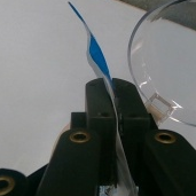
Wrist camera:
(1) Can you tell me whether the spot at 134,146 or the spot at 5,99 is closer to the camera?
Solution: The spot at 134,146.
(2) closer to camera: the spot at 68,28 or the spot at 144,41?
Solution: The spot at 144,41.
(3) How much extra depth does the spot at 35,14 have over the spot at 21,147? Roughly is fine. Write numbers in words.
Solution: Eight centimetres.
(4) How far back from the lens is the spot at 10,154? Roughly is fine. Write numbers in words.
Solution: Twenty-four centimetres.
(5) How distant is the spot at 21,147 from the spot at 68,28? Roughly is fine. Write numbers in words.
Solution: Seventeen centimetres.
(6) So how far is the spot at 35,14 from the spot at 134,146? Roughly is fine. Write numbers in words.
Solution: Twenty-nine centimetres.
